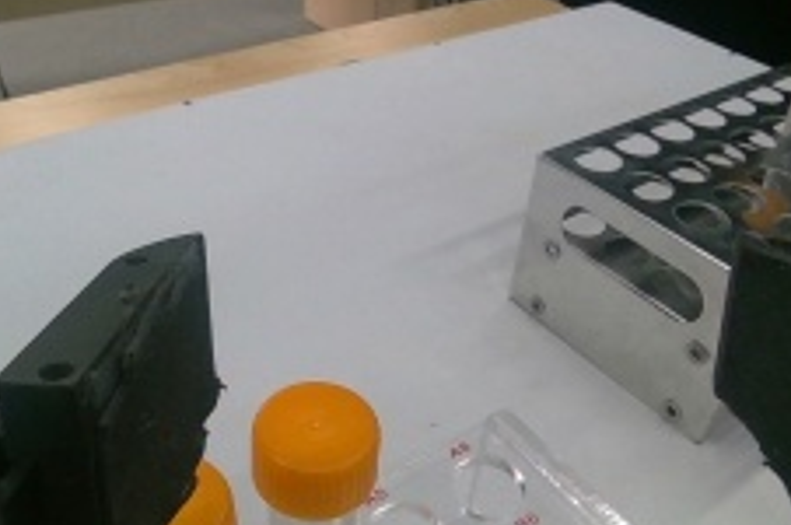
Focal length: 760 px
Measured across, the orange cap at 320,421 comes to 1.9 cm.
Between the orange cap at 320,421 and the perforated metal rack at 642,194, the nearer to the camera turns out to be the orange cap.
